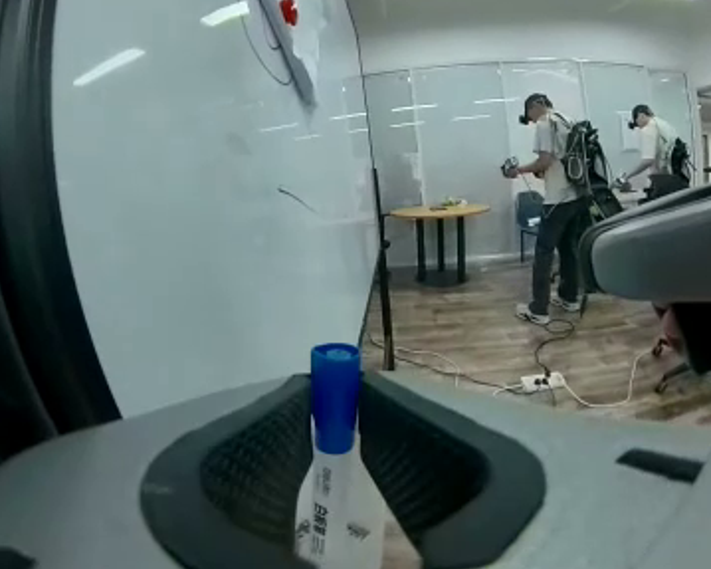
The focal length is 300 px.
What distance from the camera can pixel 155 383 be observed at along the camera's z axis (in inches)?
3.50

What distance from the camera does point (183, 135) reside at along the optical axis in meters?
0.098

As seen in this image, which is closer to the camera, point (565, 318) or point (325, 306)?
point (325, 306)

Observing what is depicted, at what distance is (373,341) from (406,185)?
199.4cm

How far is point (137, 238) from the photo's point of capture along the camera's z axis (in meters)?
0.081

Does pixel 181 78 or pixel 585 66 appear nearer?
pixel 181 78

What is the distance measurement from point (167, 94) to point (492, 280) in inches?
123.91

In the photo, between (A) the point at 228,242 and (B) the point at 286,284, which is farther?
(B) the point at 286,284

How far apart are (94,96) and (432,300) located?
2.689m

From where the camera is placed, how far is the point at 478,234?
338.0 cm

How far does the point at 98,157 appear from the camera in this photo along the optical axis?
0.062m

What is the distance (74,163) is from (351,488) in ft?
0.517

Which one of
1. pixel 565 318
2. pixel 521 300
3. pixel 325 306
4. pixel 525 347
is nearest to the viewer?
pixel 325 306

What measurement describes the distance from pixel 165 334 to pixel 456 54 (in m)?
3.889

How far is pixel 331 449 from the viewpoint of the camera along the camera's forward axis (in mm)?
118

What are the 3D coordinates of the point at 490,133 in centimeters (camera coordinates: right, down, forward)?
(158.0, -166.6, 300.8)

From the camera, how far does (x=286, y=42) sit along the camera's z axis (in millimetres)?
188

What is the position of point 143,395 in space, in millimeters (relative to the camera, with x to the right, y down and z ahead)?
(-67, 39, 83)

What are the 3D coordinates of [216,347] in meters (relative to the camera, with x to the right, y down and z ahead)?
(-0.061, 0.030, 0.127)

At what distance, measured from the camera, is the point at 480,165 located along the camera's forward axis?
10.277ft

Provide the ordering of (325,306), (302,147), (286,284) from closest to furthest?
(286,284) < (302,147) < (325,306)

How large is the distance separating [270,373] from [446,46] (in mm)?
3864

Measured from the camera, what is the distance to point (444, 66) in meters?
2.780
